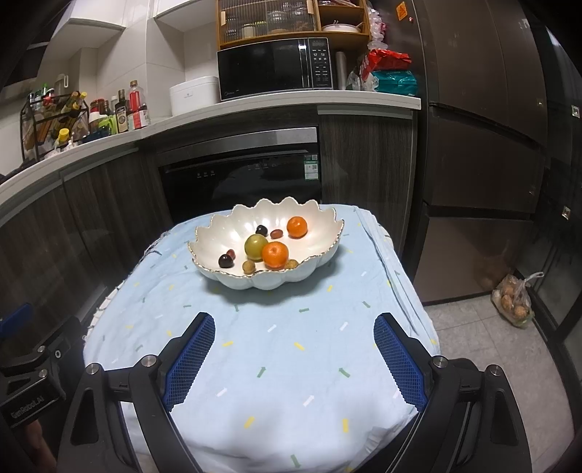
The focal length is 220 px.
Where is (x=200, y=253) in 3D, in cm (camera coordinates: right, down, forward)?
(-17.1, 0.3, 38.7)

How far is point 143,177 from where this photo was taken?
2.151ft

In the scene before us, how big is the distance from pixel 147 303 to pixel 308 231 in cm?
35.1

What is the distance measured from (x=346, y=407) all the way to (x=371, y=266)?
0.809 ft

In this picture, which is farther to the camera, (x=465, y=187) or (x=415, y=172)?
(x=415, y=172)

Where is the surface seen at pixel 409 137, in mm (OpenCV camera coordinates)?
(372, -369, 591)

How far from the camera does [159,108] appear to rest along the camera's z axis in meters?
0.727

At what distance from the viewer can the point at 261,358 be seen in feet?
0.817

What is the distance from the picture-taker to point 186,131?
610 mm

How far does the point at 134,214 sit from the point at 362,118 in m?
0.804

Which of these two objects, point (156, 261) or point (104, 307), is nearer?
point (104, 307)

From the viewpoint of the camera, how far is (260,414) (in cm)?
18.7

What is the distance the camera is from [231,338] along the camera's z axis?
276mm

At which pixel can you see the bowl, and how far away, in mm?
[269, 282], 301 mm

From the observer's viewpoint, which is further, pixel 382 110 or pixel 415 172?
pixel 415 172

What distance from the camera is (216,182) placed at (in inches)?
28.19

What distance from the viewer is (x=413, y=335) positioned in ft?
0.804

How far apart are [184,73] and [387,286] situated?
1417mm
